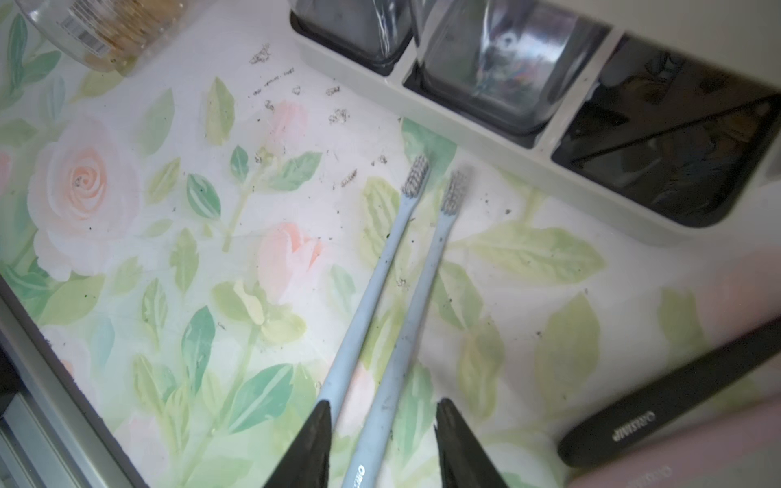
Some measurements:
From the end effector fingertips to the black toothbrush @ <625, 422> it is 4 inches.
